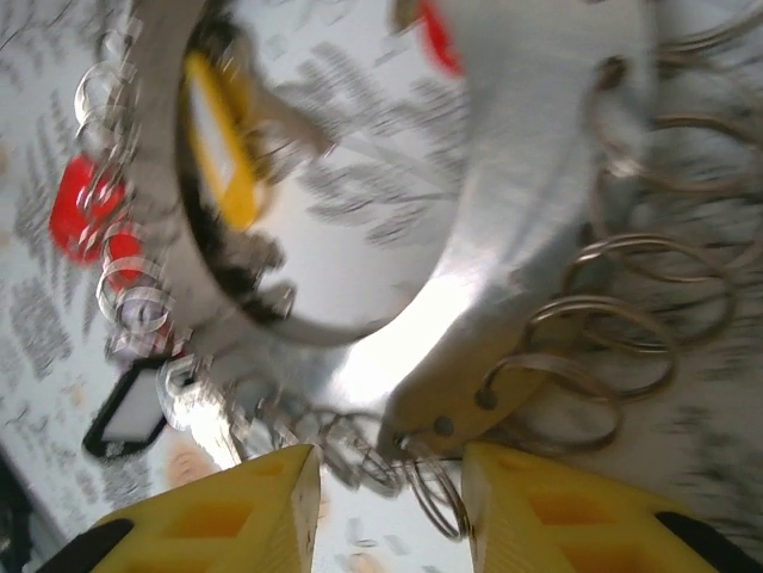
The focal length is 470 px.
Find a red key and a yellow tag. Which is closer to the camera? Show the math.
Red key: pixel (67, 226), depth ≈ 18.2 cm
Yellow tag: pixel (221, 154), depth ≈ 11.9 cm
Compare the depths: 11.9 < 18.2
Closer: yellow tag
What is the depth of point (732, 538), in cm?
7.0
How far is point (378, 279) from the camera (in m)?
0.102
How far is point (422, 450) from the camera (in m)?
0.097
